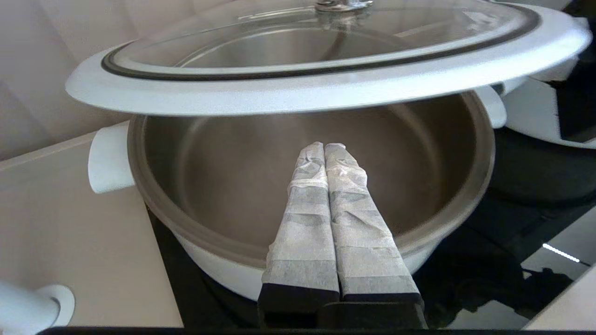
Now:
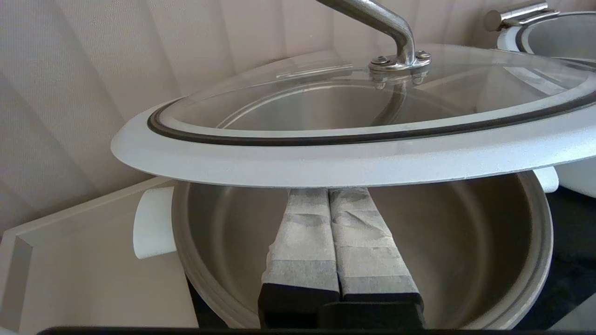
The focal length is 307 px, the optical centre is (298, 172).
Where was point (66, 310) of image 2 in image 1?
[25, 251]
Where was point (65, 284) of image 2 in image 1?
[22, 227]
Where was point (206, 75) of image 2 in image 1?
[163, 16]
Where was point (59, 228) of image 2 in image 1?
[12, 175]
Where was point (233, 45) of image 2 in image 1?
out of view
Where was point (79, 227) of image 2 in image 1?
[34, 175]
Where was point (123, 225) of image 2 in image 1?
[82, 172]
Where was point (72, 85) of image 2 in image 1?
[10, 17]
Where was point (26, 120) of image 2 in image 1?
out of view
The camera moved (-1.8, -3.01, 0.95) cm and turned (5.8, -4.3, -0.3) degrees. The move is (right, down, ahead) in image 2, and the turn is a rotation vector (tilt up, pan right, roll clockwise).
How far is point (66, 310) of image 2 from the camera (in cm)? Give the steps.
In image 1: (25, 251)
Lens distortion: small
Corrected for the turn = (25, 251) rotated by (-5.8, 4.3, 0.3) degrees = (56, 278)
Shift in y = 278 - 310 = -32 px
Pixels from centre = 278 - 172 = 106 px
Depth = (focal length * move down - pixels from centre * move ahead) / shift = (307 * (-3.01) - 106 * 0.95) / (-32) = (-924.07 - 100.7) / (-32) = -1024.77 / (-32) = 32.0 cm
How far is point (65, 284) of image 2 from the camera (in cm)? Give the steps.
In image 1: (22, 227)
Lens distortion: small
Corrected for the turn = (22, 227) rotated by (-5.8, 4.3, 0.3) degrees = (55, 254)
Shift in y = 254 - 284 = -30 px
Pixels from centre = 254 - 172 = 82 px
Depth = (focal length * move down - pixels from centre * move ahead) / shift = (307 * (-3.01) - 82 * 0.95) / (-30) = (-924.07 - 77.9) / (-30) = -1001.97 / (-30) = 33.4 cm
